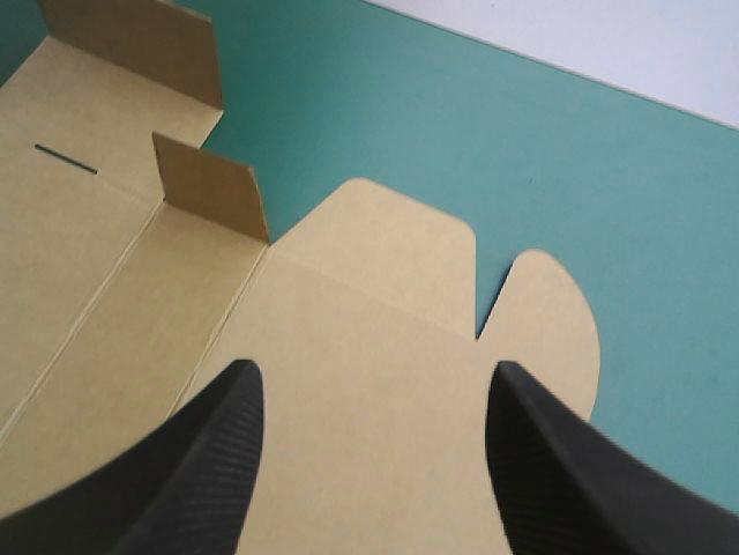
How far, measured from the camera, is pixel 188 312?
0.435 m

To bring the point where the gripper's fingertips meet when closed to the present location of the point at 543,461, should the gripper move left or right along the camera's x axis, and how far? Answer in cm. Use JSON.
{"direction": "right", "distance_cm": 2.6}

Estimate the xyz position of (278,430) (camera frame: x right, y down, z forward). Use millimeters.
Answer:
(-64, 129, 412)

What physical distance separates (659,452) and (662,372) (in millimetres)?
61

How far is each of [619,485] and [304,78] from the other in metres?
0.506

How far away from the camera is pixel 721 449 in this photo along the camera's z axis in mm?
439

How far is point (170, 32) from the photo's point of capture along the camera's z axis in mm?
464

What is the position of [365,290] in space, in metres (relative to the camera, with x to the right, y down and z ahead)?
(-0.002, 0.032, 0.462)

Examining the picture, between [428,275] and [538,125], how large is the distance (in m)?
0.188

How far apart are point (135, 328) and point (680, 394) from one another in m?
0.423

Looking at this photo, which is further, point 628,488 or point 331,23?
point 331,23

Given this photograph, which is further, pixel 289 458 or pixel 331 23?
pixel 331 23

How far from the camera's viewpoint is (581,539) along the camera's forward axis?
0.242ft

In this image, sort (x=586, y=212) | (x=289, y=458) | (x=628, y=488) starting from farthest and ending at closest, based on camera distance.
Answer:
(x=586, y=212) > (x=289, y=458) > (x=628, y=488)

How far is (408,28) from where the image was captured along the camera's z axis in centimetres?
56.9

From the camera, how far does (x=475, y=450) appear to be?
16.65 inches

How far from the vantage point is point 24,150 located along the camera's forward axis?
47.2 cm

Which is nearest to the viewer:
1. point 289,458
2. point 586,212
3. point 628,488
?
point 628,488

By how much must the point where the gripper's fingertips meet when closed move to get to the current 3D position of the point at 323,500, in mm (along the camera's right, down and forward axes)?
(-32, 140, 275)

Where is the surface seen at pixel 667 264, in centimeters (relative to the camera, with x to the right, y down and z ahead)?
(25.7, 1.1, 49.4)

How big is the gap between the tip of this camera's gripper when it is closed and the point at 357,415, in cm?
31.3

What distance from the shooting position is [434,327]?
0.456 m

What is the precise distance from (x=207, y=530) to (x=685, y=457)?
45.1cm

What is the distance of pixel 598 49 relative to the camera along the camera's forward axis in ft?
1.899

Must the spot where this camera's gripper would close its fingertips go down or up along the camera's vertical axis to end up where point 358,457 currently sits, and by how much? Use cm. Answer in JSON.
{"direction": "down", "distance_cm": 11.6}

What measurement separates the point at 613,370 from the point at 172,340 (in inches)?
13.47

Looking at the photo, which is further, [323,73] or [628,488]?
[323,73]
